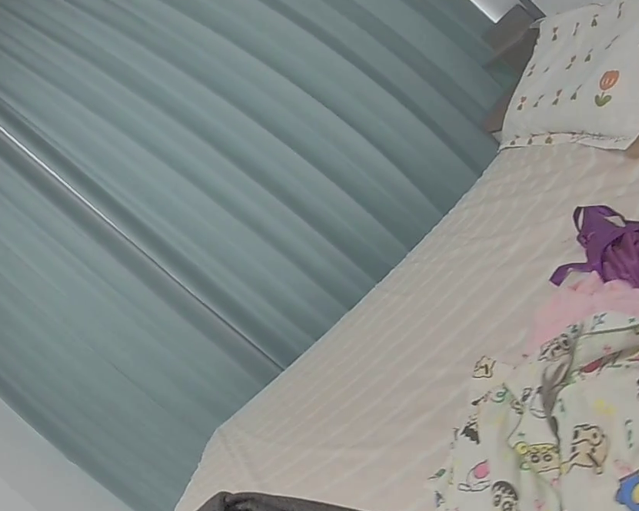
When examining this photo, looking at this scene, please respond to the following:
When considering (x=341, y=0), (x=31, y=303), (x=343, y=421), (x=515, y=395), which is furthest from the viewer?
(x=31, y=303)

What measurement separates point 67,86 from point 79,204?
0.58m

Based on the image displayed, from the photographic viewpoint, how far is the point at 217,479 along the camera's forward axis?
3.577 ft

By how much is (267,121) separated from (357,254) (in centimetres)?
65.9

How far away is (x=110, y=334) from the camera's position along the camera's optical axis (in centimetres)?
187.0

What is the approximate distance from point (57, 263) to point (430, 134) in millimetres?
1870

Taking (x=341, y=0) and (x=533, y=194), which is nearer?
(x=533, y=194)

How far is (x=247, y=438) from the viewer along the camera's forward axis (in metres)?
1.18

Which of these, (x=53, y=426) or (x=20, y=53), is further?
(x=53, y=426)

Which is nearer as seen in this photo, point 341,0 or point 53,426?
point 341,0

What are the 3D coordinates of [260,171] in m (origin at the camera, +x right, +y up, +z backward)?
(-0.235, 0.349, -1.652)

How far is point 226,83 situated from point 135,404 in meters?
1.74

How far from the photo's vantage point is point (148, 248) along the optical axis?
1.74 metres

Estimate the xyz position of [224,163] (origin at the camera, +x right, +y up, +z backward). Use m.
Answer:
(-0.386, 0.394, -1.645)

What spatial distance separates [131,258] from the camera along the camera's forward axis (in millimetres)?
1757

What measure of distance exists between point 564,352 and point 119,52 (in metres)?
1.87

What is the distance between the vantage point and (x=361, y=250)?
171.5cm

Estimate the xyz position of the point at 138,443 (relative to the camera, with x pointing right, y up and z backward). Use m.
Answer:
(-1.050, -1.131, -2.043)

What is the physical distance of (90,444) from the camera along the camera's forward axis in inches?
81.20

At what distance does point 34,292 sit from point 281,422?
166.8 cm

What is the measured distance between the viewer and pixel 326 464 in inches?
28.46

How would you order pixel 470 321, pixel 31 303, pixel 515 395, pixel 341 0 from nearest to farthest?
pixel 515 395 < pixel 470 321 < pixel 341 0 < pixel 31 303

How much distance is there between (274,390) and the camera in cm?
138.0
